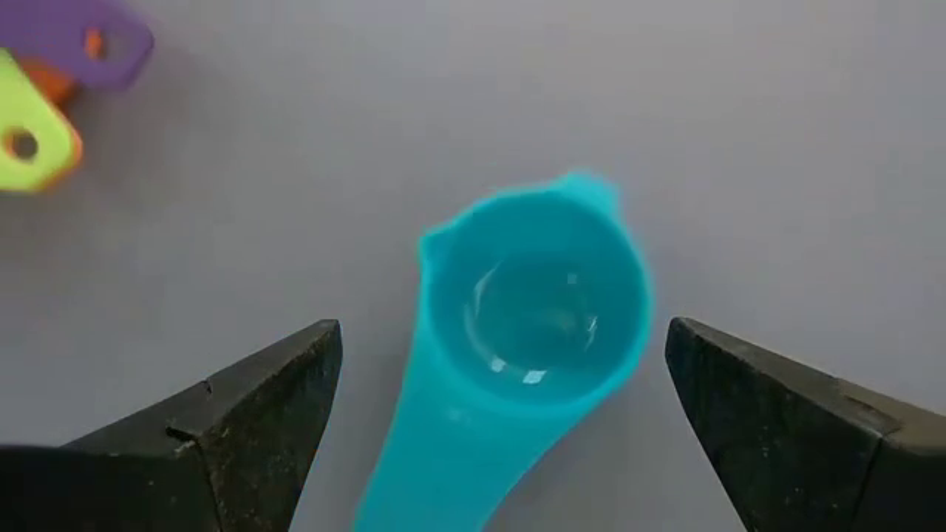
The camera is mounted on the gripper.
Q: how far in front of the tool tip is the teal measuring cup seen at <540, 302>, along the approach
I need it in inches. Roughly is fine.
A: around 2 inches
